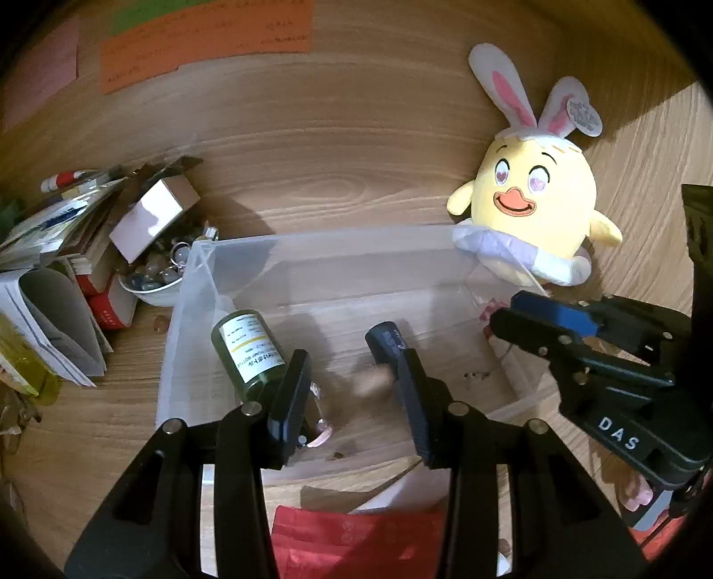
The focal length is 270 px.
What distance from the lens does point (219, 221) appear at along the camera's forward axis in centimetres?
26.5

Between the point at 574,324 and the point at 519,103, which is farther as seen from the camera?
the point at 519,103

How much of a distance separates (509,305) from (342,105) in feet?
0.803

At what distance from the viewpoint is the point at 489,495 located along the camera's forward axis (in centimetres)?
4.3

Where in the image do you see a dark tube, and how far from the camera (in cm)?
(385, 340), 19.1 cm

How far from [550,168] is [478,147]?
0.120 metres

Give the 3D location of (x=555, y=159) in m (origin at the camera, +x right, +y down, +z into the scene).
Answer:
(0.195, -0.126, 0.193)

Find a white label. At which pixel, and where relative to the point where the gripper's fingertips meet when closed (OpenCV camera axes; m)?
[247, 347], offset (-0.066, 0.001, 0.023)

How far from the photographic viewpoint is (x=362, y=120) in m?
0.239

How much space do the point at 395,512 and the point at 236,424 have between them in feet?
0.414

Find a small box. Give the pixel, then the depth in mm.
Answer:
[151, 218], 167 mm

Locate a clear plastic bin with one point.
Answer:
(321,254)

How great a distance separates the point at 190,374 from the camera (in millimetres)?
129

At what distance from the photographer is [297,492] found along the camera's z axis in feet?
0.448

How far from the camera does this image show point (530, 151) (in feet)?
0.672

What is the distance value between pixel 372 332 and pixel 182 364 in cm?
13.0

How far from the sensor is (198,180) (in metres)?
0.227

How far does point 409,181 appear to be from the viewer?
0.307m

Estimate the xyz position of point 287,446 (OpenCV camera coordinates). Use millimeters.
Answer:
(-20, 46, 68)

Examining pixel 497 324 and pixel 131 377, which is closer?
pixel 497 324
